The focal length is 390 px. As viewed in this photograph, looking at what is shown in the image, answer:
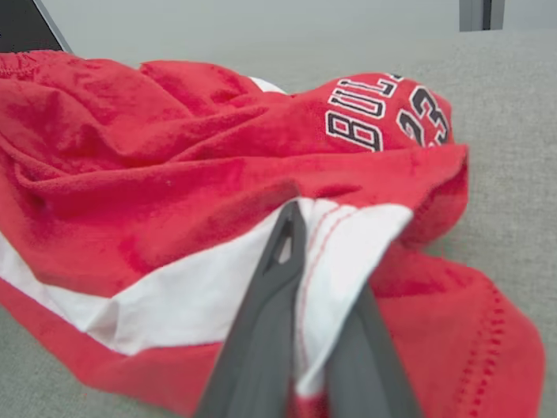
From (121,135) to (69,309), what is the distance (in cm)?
7.9

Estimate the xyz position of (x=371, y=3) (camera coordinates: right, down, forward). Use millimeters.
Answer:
(157, -349, 631)

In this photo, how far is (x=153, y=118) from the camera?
7.32 inches

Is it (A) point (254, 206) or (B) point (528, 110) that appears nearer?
(A) point (254, 206)

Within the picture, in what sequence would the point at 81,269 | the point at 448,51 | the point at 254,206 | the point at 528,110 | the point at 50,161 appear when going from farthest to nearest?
the point at 448,51 → the point at 528,110 → the point at 50,161 → the point at 81,269 → the point at 254,206

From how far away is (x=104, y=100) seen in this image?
0.189m

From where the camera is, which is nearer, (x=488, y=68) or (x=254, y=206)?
(x=254, y=206)

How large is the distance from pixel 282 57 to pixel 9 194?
0.973 feet

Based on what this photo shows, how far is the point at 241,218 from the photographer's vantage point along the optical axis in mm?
126

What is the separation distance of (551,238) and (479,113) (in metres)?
0.102

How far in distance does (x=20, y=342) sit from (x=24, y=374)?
0.021 meters

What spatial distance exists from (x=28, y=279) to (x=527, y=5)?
26.95 inches

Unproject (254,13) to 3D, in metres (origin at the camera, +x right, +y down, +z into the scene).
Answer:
(-0.047, -0.383, 0.747)

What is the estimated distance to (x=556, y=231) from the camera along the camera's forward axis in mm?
152

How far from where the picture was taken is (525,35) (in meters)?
0.297

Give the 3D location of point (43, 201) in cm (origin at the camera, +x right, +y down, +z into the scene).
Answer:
(-9.5, -0.3, 16.5)

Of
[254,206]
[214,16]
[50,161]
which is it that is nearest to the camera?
[254,206]

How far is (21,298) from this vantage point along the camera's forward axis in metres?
0.153

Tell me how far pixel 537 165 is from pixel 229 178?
5.91 inches

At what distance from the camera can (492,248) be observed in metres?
0.156

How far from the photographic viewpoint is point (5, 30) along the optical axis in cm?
174.1

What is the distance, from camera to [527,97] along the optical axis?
0.223m

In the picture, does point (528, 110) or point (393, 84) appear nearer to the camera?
point (393, 84)
